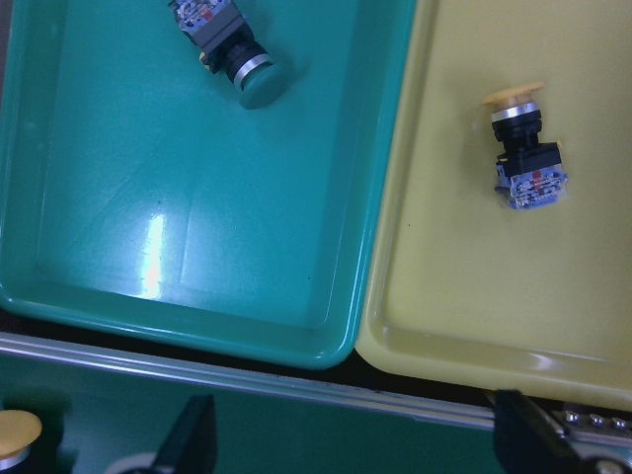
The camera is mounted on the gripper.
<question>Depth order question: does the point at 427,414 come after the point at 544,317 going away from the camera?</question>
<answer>no</answer>
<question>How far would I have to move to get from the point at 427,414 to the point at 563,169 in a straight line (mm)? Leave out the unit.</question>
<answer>172</answer>
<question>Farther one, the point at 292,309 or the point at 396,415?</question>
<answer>point at 292,309</answer>
